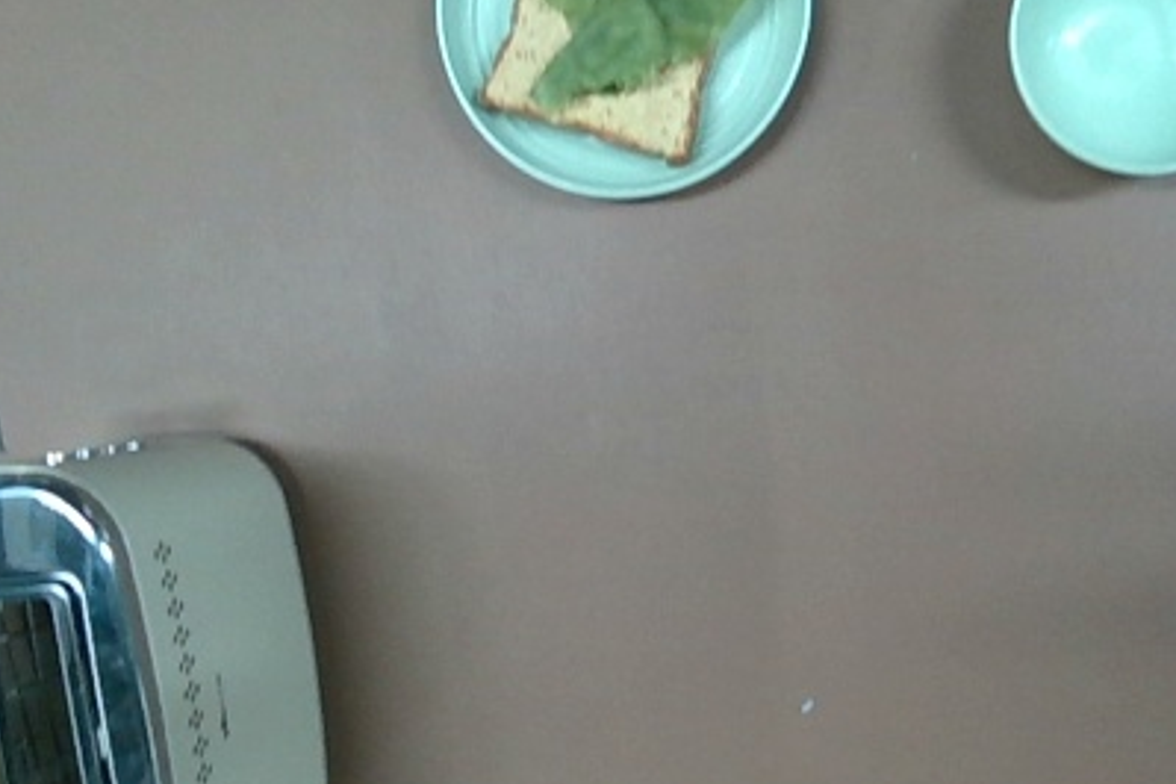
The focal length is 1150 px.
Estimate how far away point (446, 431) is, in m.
0.650
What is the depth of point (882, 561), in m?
0.635
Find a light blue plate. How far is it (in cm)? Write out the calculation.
Position in the image: (761, 51)
Edge pixels: (437, 2), (812, 2)
Size in the image = 812 - 437 = 375 px
Actual size ≈ 19.8 cm
Distance = focal length · actual size / size in the image = 1150 · 19.8 / 375 = 60.7 cm
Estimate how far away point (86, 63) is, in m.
0.646
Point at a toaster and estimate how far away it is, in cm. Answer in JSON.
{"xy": [107, 596], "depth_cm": 49.1}
